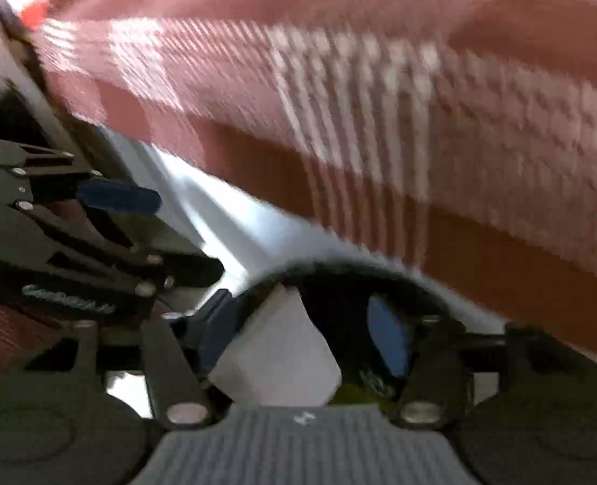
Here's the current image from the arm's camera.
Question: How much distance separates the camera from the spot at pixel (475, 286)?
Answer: about 208 mm

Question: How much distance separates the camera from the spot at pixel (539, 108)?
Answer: about 116 mm

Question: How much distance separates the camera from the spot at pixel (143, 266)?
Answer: about 158 mm

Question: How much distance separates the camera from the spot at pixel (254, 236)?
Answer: about 594 mm

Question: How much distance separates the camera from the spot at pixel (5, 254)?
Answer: about 105 mm

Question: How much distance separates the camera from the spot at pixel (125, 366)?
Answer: about 80 mm

